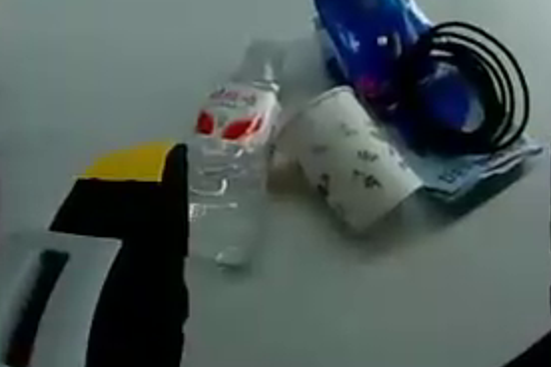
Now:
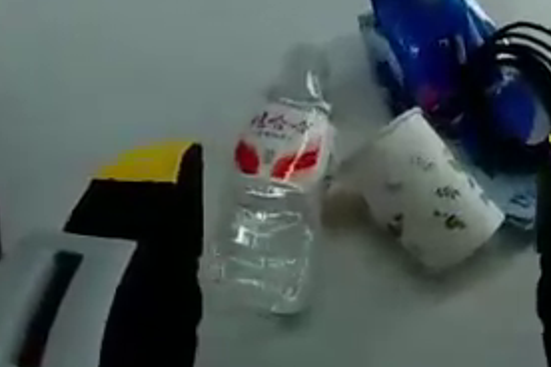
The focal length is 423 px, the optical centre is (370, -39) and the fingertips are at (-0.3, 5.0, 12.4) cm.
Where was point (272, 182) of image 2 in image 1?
[223, 143]
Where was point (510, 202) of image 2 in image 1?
[437, 178]
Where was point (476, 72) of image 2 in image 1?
[410, 66]
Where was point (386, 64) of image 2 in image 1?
[334, 60]
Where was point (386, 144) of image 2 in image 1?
[314, 113]
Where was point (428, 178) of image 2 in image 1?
[349, 142]
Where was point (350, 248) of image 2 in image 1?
[289, 208]
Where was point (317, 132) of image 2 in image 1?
[264, 105]
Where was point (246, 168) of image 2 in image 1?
[202, 130]
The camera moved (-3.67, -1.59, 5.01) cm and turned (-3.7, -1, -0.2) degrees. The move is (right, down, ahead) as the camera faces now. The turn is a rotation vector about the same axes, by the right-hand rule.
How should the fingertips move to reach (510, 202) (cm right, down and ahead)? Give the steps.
Match in image 1: (437, 178)
Lens distortion: too large to triangulate
Depth by eye ≈ 22.1 cm
Right of the camera ≈ 8.7 cm
Down from the camera ≈ 14.9 cm
From the fingertips = (right, down, depth) - fingertips = (8.7, 14.9, 22.1) - (-0.3, 5.0, 12.4) = (9.0, 9.9, 9.7) cm
Between the fingers? no
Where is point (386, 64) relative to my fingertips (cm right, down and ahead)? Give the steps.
Match in image 1: (334, 60)
Lens distortion: small
Without the rotation = (334, 60) rotated by (3.7, 1, 0.2) degrees = (342, 31)
Parallax in x = 342 - 386 = -44 px
Pixels from centre = 342 - 370 = -28 px
Depth = (focal length * move right - pixels from centre * move ahead) / parallax = (423 * (-3.67) - (-28) * 5.01) / (-44) = (-1552.41 - (-140.28)) / (-44) = -1412.13 / (-44) = 32.1 cm
Right of the camera ≈ 1.2 cm
Down from the camera ≈ 8.0 cm
From the fingertips = (right, down, depth) - fingertips = (1.2, 8.0, 32.1) - (-0.3, 5.0, 12.4) = (1.5, 3.0, 19.7) cm
Between the fingers? no
